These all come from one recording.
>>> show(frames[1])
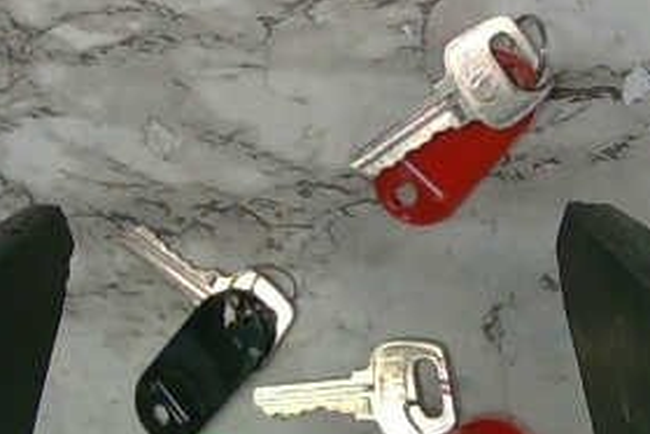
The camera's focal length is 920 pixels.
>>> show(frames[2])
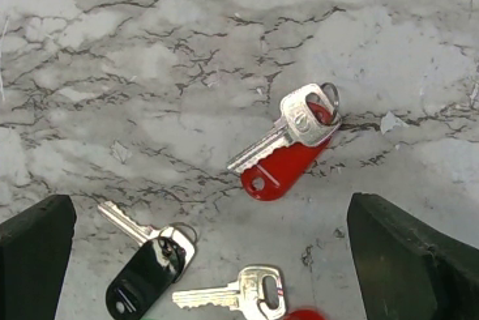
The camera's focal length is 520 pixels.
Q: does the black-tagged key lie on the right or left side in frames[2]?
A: Left
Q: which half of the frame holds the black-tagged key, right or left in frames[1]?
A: Left
